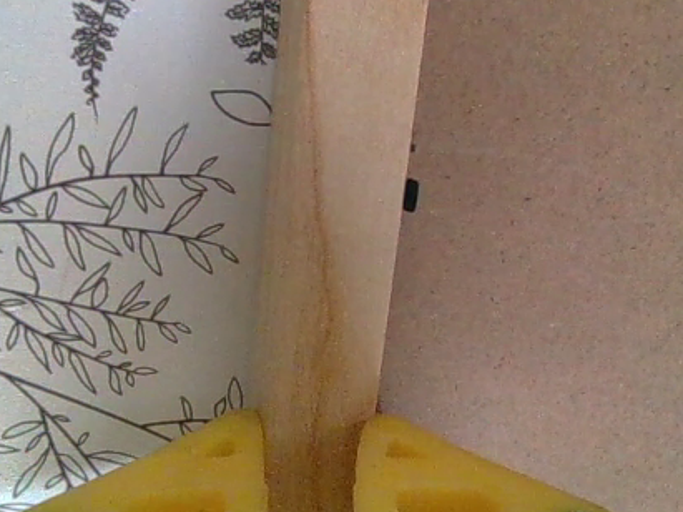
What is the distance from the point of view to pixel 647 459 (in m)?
0.121

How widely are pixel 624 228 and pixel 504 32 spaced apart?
0.125ft

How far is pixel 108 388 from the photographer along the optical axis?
94mm

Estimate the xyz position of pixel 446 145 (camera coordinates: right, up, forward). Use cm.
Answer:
(1.5, 1.6, 9.5)

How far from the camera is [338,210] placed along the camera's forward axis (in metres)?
0.083

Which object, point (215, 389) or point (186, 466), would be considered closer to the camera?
point (186, 466)

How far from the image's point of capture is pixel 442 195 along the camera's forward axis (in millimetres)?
97

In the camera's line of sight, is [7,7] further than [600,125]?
No

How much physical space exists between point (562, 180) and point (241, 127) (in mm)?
50

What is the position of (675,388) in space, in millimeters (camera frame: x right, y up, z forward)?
(58, -23, 118)

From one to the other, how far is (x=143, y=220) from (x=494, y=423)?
66mm

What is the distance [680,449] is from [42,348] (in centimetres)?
11.0

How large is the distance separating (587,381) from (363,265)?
51mm

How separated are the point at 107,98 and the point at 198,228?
0.85 inches

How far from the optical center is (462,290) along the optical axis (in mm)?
102

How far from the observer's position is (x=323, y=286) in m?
0.085

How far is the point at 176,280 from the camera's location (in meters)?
0.092

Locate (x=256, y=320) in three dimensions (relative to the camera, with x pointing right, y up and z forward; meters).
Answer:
(-0.013, -0.009, 0.095)

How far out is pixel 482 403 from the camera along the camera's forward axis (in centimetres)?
10.9

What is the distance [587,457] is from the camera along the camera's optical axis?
0.386 ft

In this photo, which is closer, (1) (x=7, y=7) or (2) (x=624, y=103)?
(1) (x=7, y=7)
